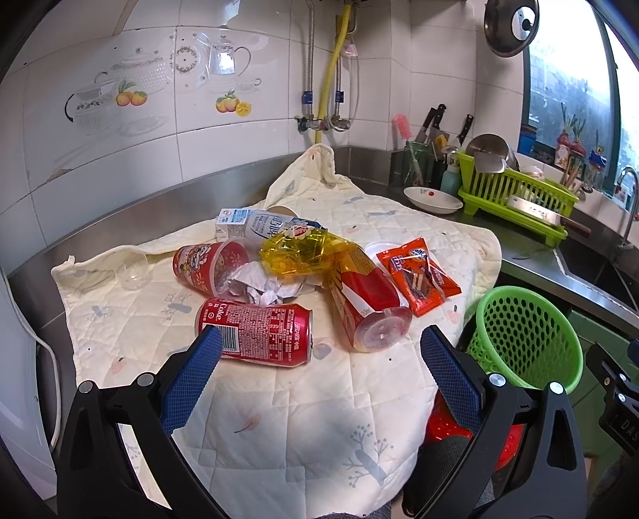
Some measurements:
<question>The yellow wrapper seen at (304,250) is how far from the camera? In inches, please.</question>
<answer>roughly 11.6 in</answer>
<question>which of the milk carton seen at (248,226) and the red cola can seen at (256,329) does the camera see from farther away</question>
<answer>the milk carton</answer>
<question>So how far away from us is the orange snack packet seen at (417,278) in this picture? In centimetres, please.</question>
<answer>roughly 33.1 cm</answer>
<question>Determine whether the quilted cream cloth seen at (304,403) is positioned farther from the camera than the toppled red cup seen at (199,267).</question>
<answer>no</answer>
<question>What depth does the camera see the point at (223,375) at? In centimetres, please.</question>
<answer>roughly 22.1 cm</answer>
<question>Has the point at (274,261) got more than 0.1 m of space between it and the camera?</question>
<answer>yes</answer>
